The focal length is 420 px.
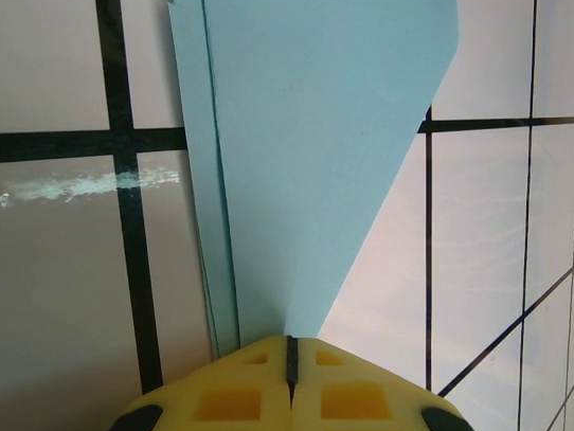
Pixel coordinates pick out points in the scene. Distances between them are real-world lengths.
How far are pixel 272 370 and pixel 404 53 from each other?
9.5 centimetres

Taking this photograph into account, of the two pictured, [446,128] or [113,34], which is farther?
[446,128]

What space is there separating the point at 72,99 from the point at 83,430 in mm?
53

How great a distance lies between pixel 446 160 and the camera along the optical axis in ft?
0.48

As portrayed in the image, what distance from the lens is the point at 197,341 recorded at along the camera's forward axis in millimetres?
82

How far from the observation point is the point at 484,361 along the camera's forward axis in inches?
7.41

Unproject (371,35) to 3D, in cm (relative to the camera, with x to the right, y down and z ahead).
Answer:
(2.2, -4.8, 11.0)

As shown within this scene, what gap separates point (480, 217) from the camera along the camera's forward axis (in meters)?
0.17

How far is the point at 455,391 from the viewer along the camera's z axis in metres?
0.17

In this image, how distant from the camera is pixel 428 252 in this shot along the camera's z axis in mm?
143

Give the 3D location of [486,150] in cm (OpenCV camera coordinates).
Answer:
(8.0, -2.6, 16.8)

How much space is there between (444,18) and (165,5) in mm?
101

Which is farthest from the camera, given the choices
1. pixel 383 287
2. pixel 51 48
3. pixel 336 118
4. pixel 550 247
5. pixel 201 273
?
pixel 550 247

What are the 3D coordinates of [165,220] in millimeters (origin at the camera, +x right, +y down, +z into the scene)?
(-22, 1, 75)

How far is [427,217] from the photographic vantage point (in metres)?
0.14

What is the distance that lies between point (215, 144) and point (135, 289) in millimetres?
30

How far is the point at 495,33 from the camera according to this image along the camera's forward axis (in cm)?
16.4

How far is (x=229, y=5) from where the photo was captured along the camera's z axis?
0.08 m

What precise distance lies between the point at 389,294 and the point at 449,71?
0.08 m

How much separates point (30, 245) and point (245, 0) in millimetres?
59

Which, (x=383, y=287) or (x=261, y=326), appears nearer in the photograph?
(x=261, y=326)

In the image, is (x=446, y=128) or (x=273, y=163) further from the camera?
(x=446, y=128)

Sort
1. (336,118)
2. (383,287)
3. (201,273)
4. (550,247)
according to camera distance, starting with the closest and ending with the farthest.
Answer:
(201,273), (336,118), (383,287), (550,247)
